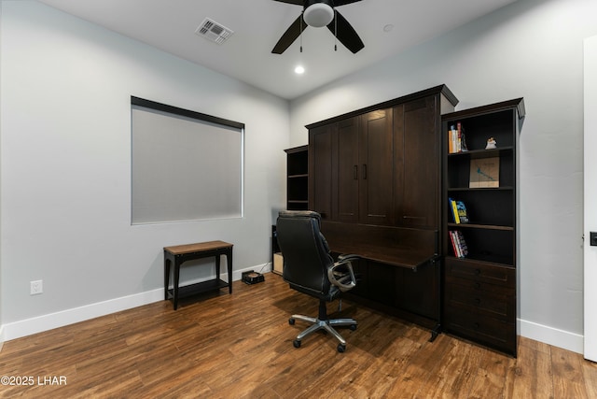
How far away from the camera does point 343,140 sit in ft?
10.6

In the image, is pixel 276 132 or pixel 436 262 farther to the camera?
pixel 276 132

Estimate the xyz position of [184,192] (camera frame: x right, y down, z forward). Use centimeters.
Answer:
(-159, -10, 344)

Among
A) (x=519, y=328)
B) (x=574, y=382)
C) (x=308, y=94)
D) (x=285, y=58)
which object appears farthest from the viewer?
(x=308, y=94)

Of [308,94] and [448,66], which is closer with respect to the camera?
[448,66]

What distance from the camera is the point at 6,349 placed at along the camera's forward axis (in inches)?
83.6

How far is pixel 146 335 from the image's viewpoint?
236 centimetres

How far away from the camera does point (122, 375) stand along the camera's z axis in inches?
72.4

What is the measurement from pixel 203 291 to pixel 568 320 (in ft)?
12.1

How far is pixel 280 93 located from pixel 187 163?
2.14 metres

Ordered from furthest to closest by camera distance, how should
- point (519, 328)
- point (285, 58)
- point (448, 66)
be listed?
point (285, 58) → point (448, 66) → point (519, 328)

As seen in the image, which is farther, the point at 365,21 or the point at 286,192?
the point at 286,192

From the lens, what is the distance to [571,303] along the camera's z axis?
2146mm

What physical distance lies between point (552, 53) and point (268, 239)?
4119 mm

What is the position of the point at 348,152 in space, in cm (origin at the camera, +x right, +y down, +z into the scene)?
(64, -60, 318)

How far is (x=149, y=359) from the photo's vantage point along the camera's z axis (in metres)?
2.02

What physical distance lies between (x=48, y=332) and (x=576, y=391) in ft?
14.4

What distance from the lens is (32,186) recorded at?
2.38m

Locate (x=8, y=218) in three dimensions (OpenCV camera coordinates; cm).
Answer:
(-268, 17, 229)

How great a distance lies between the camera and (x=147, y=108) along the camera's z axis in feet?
10.3

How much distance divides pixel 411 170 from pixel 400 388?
6.24ft

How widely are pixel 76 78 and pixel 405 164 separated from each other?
361cm

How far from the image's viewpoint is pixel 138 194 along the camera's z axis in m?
3.05
